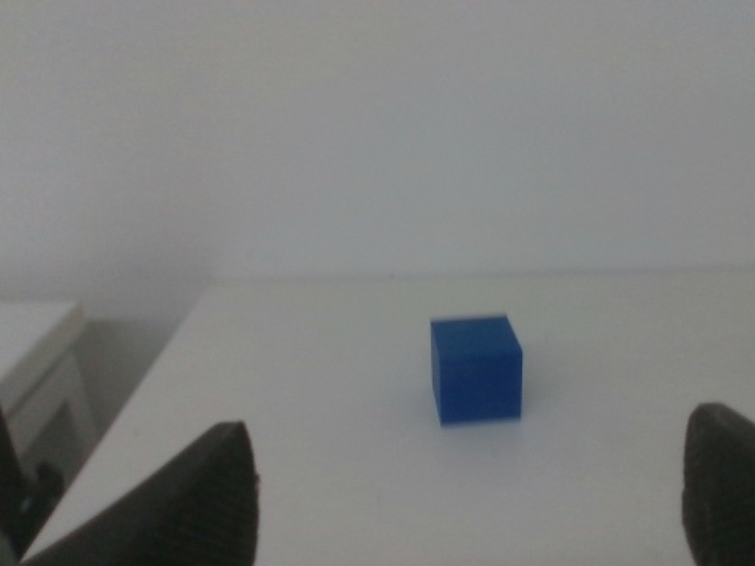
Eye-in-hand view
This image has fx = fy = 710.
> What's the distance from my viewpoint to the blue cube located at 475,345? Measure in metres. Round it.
0.45 m
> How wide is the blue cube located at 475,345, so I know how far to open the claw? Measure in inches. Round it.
2 in
